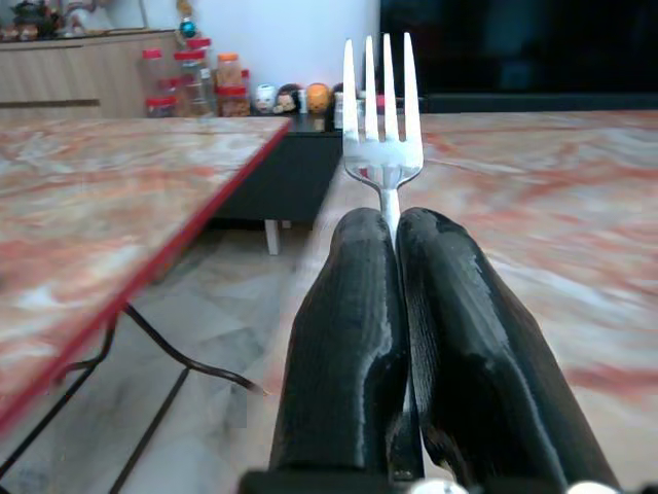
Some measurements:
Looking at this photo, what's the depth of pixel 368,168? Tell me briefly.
About 11.9 cm.
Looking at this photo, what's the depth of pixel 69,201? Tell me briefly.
About 52.9 cm.
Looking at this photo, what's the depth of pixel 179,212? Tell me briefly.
About 48.2 cm.
